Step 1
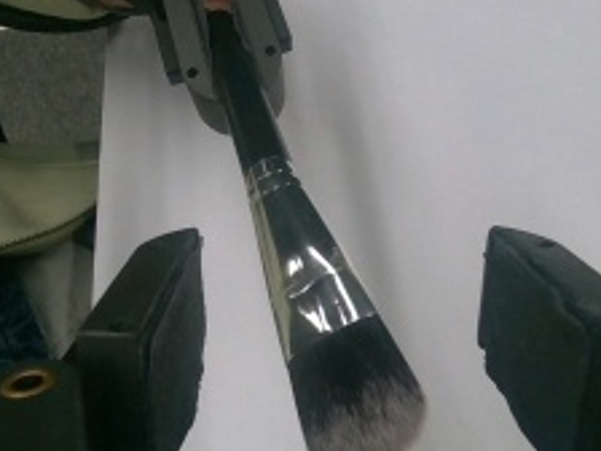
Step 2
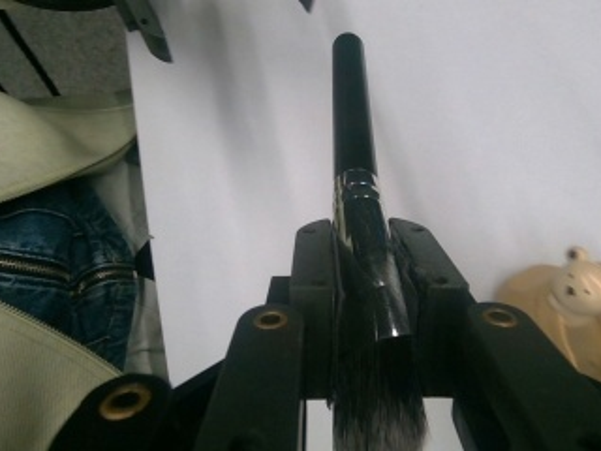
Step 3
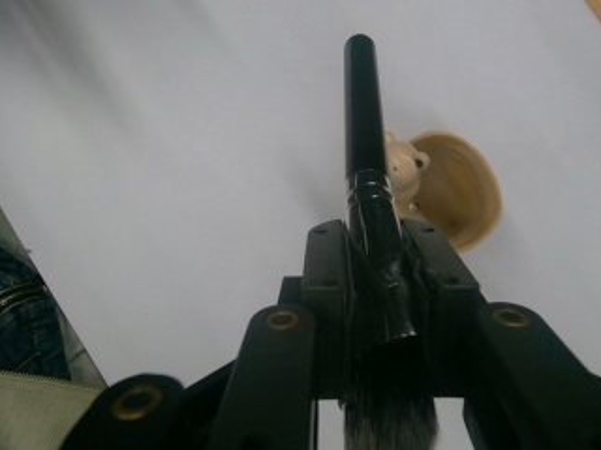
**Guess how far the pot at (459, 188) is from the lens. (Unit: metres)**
0.296 meters

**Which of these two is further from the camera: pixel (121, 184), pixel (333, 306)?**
pixel (121, 184)

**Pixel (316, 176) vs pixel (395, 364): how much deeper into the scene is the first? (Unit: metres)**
0.251 meters

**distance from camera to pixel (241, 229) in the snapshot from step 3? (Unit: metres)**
0.321 meters

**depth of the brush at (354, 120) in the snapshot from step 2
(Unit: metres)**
0.135 meters

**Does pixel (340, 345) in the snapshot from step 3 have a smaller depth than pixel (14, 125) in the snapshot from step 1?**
yes

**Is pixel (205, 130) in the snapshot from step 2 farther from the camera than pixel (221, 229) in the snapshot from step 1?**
yes

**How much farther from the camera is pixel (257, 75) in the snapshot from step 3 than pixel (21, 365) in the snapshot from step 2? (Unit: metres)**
0.060 meters

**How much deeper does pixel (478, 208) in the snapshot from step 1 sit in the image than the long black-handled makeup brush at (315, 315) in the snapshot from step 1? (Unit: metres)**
0.190 meters

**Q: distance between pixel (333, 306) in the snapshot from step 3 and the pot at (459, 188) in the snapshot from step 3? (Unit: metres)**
0.250 meters

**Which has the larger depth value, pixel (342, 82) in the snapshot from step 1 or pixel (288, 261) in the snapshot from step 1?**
pixel (342, 82) in the snapshot from step 1

